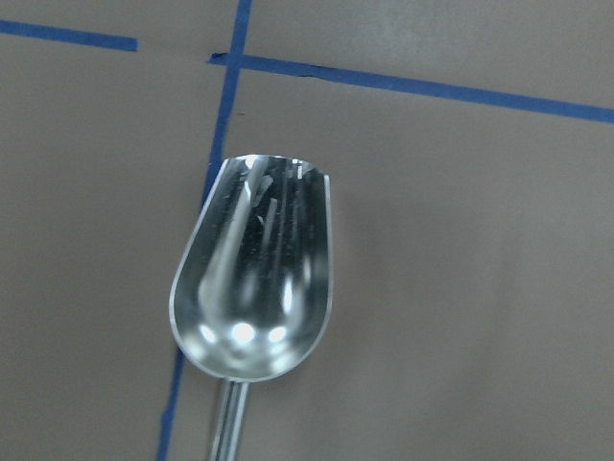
In the actual world, the surface at (307,308) is how far from the surface at (97,150)? Roughly is fine.
Answer: About 19cm, straight-line.
In the actual world, the surface at (339,63) is how far from the surface at (198,162)? Roughly is fine.
Answer: About 12cm, straight-line.
In the actual world, the surface at (129,350) is how far from the surface at (517,146)? Roughly is fine.
Answer: About 31cm, straight-line.
